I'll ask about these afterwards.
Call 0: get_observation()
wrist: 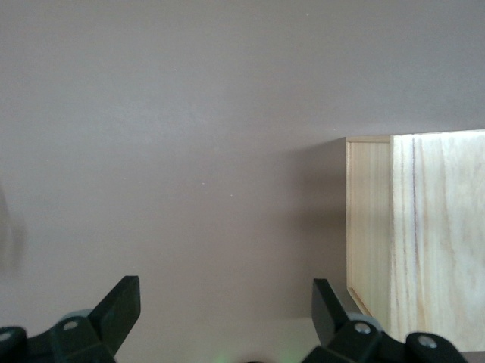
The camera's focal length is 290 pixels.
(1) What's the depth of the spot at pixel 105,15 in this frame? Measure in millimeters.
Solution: 593
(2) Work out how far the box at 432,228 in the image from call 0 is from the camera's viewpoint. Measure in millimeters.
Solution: 428
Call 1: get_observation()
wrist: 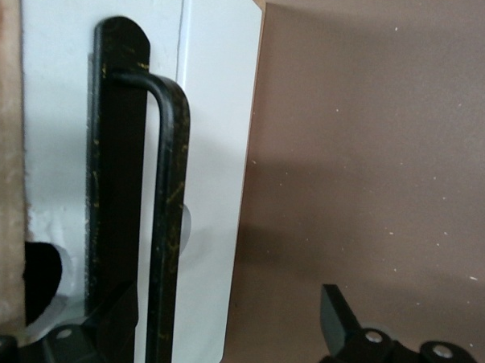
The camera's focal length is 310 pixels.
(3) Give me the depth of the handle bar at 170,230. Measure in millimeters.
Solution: 124
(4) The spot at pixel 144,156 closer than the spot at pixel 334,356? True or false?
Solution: false
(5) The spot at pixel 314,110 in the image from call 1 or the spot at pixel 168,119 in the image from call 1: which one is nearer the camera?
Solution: spot at pixel 168,119 in the image from call 1
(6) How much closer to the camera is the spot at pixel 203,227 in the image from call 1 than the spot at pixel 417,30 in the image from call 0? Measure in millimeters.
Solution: 350
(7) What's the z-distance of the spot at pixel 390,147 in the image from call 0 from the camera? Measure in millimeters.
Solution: 420
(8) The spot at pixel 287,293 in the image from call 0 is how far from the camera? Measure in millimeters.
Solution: 671
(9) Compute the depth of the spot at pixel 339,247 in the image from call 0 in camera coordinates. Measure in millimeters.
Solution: 653
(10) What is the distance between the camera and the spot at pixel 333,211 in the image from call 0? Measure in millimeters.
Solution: 642
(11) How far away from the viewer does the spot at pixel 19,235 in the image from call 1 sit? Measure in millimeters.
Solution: 109
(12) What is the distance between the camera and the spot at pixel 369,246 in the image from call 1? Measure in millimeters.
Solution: 251
